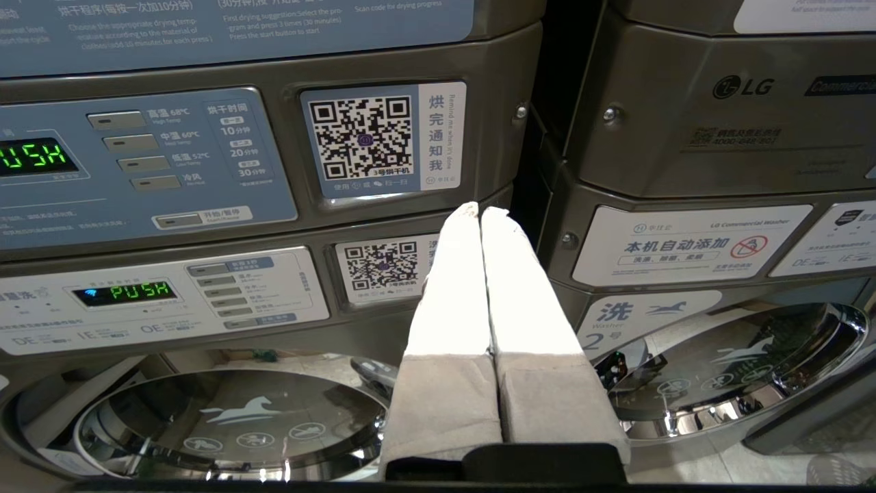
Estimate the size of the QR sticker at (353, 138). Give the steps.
Real size ≈ 6.1 cm
Opposite edges: (316, 141), (412, 134)
Size in the image = √((412 - 316)² + (141 - 134)²) = 96 px
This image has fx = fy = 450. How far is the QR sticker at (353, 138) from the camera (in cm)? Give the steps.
Distance from the camera = focal length × real size / size in the image = 450 × 6.1 / 96 = 28.6 cm
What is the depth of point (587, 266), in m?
0.44
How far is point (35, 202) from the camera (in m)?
0.28
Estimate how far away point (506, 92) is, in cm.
29.4
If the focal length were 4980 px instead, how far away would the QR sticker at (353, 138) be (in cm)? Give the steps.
Distance from the camera = focal length × real size / size in the image = 4980 × 6.1 / 96 = 316.4 cm
